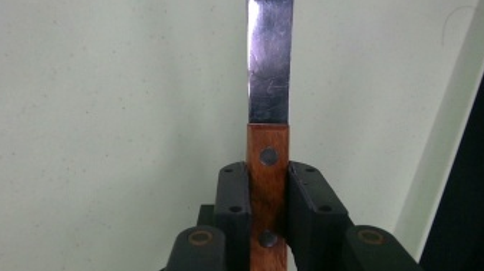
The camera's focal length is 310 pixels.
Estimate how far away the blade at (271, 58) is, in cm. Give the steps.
Physical size ≈ 1.1 cm
Opposite edges: (249, 58), (289, 58)
Size in the image = 289 - 249 = 40 px
Depth = focal length × physical size / size in the image = 310 × 1.1 / 40 = 8.5 cm
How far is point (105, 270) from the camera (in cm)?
11.9
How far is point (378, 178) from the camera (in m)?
0.169
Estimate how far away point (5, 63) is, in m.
0.115
